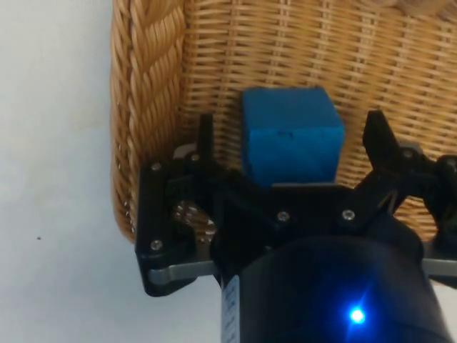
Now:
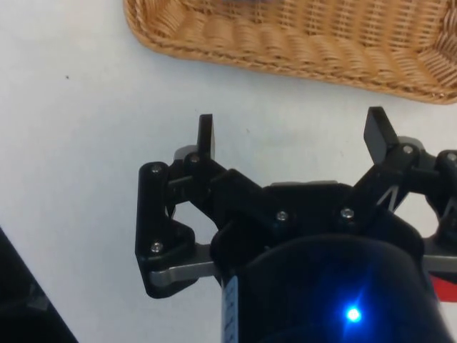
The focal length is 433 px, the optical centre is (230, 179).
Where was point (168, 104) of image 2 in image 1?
hidden
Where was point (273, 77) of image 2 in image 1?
hidden
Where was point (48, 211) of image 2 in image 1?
out of view
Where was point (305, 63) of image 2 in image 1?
hidden
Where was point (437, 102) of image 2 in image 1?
out of view
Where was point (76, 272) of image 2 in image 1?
out of view
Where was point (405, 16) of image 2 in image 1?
out of view
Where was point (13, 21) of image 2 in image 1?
out of view
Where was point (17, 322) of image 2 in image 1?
out of view
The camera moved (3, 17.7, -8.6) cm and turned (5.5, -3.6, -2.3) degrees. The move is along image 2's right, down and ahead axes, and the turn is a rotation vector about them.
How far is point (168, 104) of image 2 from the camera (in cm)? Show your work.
In image 1: hidden, so can't triangulate
Depth by eye: about 44.6 cm
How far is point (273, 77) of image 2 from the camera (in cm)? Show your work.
In image 1: hidden, so can't triangulate
Depth by eye: about 42.8 cm
